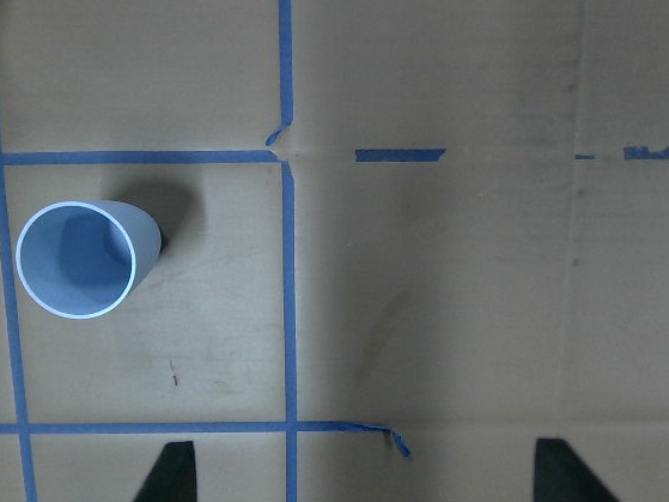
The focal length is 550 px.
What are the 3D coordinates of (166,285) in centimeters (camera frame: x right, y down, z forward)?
(-14.4, 3.0, 47.4)

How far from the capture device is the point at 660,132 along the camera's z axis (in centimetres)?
45.7

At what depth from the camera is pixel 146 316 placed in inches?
18.85

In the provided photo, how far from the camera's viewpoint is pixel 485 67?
0.446m

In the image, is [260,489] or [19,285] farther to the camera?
[260,489]

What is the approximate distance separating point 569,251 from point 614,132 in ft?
0.340

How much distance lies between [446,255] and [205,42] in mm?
264

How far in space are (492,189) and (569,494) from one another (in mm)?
363

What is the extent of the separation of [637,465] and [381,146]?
0.374 m

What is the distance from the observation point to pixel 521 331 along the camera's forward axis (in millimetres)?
486

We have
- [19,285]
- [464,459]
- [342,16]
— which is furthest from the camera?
[464,459]

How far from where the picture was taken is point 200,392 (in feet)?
1.613

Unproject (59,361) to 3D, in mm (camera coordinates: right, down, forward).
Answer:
(-242, 97, 485)

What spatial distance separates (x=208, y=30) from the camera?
0.437 meters

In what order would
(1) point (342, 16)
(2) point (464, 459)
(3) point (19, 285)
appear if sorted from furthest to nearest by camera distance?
1. (2) point (464, 459)
2. (3) point (19, 285)
3. (1) point (342, 16)

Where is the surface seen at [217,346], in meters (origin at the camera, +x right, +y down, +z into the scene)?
(-0.103, 0.084, 0.484)

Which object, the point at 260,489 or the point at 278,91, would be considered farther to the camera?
the point at 260,489

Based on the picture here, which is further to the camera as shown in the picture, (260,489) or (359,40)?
(260,489)

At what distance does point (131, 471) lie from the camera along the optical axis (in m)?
0.505

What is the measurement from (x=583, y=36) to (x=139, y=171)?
37.6 cm

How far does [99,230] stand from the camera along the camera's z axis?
1.508ft

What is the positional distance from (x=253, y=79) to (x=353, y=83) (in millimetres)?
81

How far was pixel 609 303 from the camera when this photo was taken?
1.585 ft
